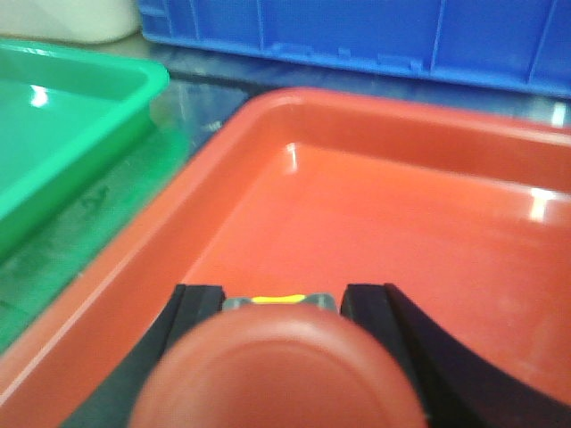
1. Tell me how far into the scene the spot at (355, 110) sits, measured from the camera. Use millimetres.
261 millimetres
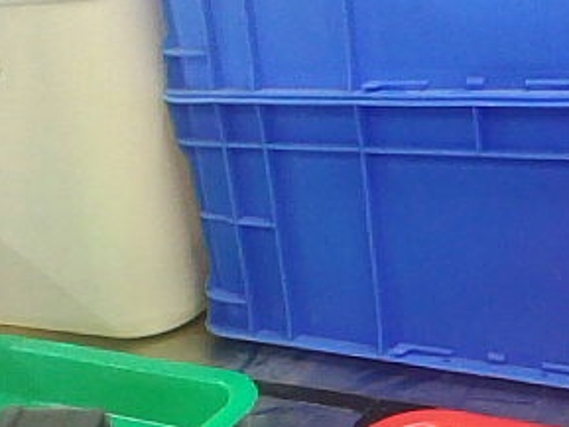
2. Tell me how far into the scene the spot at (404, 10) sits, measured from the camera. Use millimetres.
506 millimetres
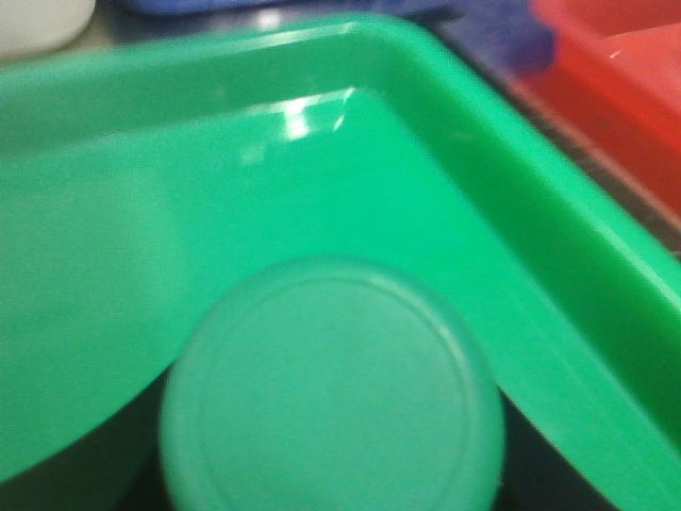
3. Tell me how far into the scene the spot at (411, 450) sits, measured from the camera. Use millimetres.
64 millimetres
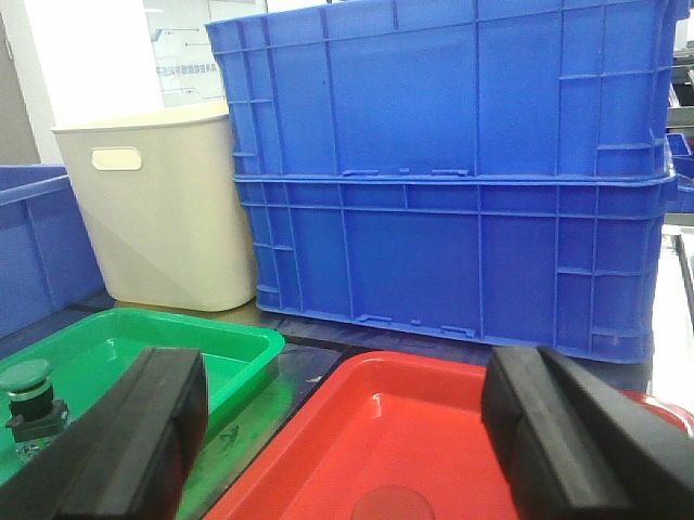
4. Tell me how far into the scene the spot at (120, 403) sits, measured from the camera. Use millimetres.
92 millimetres
